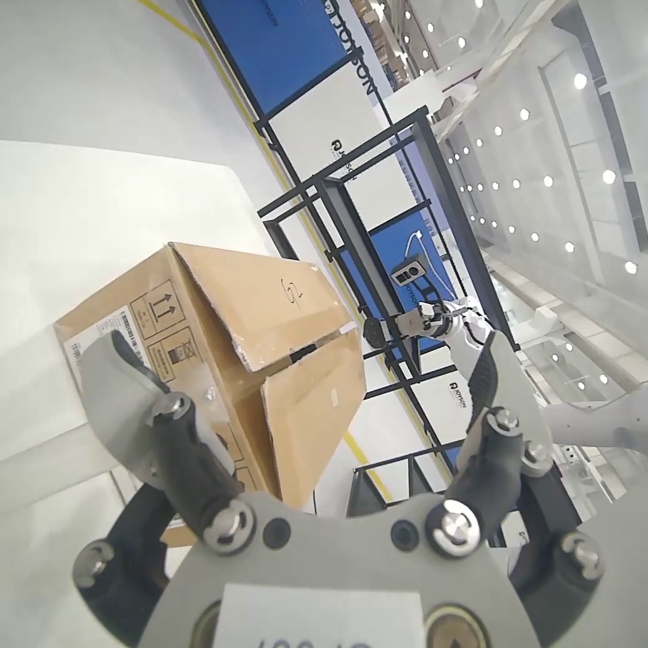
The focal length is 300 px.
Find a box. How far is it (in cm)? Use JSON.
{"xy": [222, 318], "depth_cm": 21.9}
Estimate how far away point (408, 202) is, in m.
2.901
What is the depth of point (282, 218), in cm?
132.8
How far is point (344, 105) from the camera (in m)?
2.588
